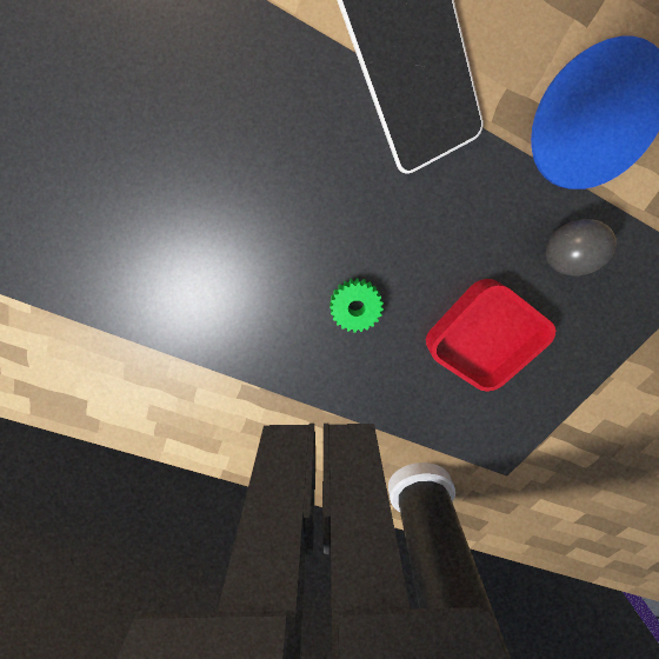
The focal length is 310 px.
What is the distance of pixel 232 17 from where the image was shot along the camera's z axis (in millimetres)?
225

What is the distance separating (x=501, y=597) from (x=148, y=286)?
2.988ft

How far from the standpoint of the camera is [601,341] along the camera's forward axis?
1.113 ft

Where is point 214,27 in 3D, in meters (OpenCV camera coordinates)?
(-0.085, -0.223, 0.228)

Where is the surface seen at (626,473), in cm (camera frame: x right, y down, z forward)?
(41.5, 20.1, 43.0)

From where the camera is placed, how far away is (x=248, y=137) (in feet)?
0.845

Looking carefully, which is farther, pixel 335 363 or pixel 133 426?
pixel 133 426

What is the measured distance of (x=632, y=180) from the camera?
270 millimetres

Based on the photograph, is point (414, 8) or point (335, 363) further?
point (335, 363)

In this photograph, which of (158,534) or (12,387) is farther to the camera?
(158,534)

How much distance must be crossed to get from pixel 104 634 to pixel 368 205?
2.035ft

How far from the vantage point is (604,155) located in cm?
25.8

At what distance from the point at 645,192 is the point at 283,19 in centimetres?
33.6

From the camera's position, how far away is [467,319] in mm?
325

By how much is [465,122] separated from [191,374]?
368mm

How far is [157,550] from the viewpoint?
1.638 ft

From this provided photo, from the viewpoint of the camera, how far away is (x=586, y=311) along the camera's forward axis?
323 millimetres
